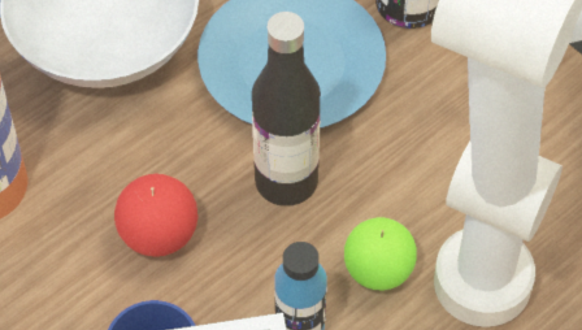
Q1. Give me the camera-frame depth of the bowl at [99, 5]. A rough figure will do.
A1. 1.5 metres.

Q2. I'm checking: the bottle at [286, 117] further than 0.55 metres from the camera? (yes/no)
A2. Yes.

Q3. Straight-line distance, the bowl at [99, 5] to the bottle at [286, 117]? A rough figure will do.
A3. 0.3 metres.

